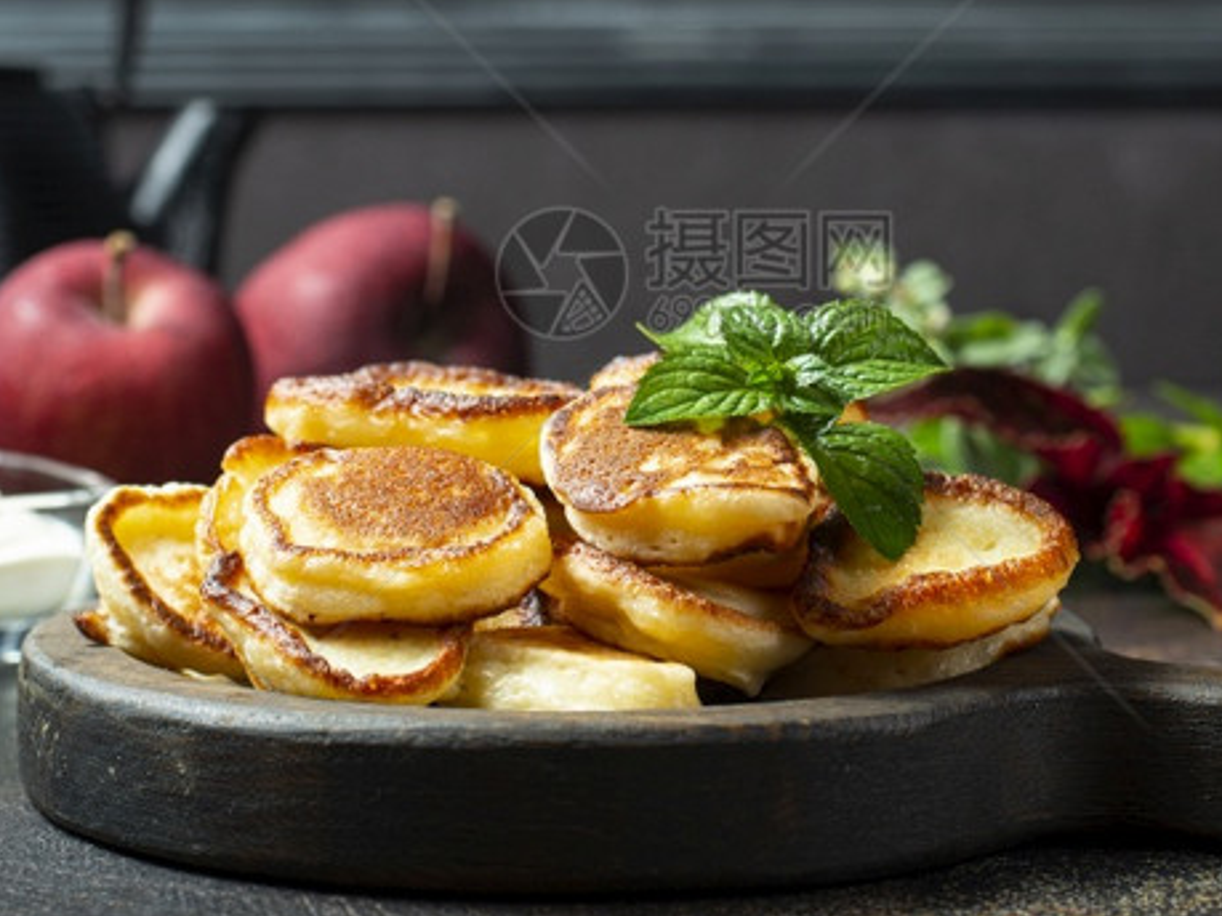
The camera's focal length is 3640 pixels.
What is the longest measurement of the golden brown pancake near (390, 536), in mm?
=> It measures roughly 55 mm.
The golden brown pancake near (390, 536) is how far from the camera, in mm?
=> Maybe 645 mm.
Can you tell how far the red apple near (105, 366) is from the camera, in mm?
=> Around 975 mm.
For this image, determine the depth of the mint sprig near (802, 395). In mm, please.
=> 678 mm, roughly.
